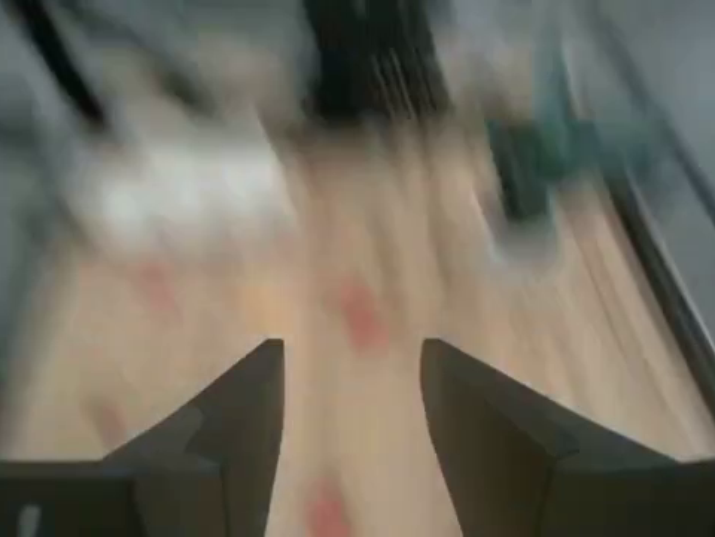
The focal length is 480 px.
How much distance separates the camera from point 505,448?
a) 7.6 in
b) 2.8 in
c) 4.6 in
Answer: b
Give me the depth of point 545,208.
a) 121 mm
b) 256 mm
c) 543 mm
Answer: c
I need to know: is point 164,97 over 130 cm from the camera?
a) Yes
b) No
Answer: b
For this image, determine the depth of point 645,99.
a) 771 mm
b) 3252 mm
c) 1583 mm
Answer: a
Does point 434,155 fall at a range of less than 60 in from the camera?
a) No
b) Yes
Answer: b
